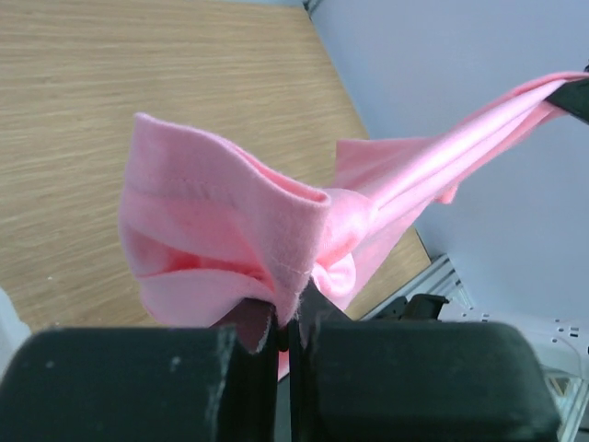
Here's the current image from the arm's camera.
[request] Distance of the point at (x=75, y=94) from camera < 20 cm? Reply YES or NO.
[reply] NO
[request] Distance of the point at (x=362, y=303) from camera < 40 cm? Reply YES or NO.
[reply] NO
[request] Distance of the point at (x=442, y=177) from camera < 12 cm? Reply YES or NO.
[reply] NO
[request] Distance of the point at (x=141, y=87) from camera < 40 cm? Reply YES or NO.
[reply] NO
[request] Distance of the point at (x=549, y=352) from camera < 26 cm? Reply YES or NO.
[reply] NO
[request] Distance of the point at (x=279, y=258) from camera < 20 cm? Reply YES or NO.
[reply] YES
